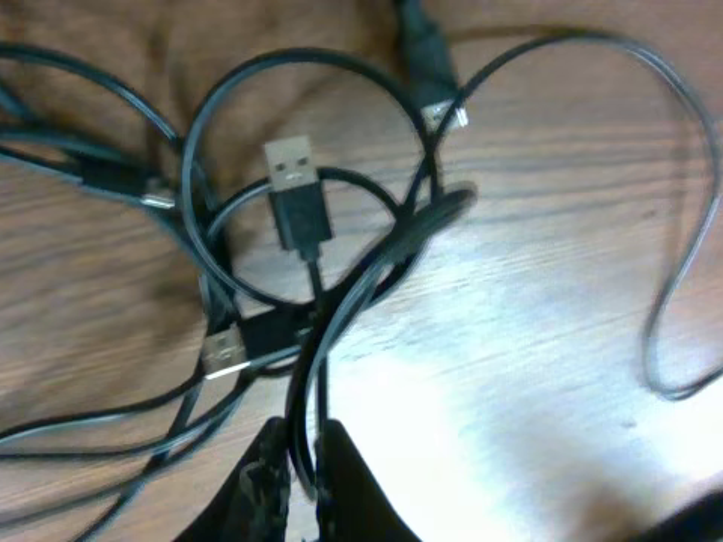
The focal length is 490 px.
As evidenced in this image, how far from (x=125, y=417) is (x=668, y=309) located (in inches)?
11.88

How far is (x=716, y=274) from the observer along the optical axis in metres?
0.320

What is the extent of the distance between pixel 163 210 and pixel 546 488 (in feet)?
0.967

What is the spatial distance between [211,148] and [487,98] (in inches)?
4.06

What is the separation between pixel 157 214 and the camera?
0.441 ft

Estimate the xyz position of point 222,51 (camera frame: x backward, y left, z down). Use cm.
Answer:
(-13.2, 3.9, -6.1)

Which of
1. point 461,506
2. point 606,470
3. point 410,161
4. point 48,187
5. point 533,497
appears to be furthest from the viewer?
point 606,470

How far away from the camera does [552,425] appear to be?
292 mm

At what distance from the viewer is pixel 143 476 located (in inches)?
6.53

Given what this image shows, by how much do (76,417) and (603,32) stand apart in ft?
0.781

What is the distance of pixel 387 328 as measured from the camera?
200 mm

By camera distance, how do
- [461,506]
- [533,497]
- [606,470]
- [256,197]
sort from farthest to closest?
[606,470] → [533,497] → [461,506] → [256,197]

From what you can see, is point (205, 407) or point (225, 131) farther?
point (205, 407)

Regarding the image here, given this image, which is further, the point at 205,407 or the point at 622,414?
the point at 622,414

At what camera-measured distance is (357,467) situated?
7.2 cm

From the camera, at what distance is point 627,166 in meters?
0.237

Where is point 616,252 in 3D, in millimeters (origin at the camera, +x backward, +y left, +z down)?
(-259, -128, -10)

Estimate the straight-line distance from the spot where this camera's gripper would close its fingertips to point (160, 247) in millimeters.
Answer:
80

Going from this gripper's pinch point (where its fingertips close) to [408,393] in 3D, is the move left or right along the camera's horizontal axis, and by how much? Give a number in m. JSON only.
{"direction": "right", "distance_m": 0.031}

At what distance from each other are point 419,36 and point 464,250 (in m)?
0.085

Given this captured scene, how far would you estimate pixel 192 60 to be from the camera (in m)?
0.129

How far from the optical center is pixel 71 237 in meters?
0.128

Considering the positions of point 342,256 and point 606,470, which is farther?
point 606,470

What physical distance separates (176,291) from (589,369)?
0.238 metres

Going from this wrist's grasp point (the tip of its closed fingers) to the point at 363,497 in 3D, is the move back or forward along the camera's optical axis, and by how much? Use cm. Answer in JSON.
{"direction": "back", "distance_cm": 3.0}

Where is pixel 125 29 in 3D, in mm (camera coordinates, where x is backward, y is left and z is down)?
(-118, 60, -61)

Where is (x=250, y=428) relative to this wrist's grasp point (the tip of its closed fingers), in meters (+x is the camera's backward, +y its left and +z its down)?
(-0.089, 0.032, 0.026)
